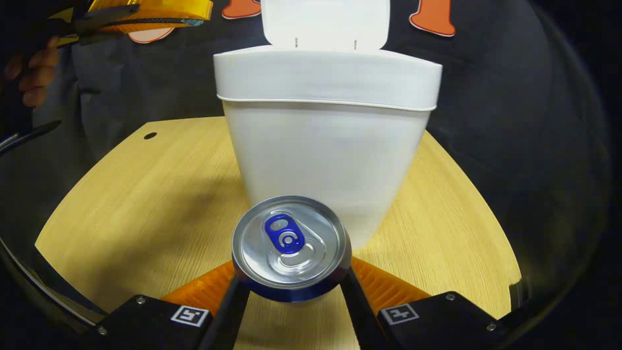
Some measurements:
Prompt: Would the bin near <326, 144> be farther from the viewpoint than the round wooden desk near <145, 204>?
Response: no

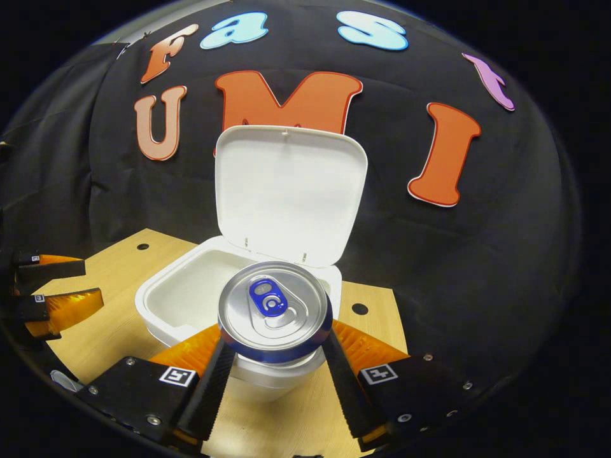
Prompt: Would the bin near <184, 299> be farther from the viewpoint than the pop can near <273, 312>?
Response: yes

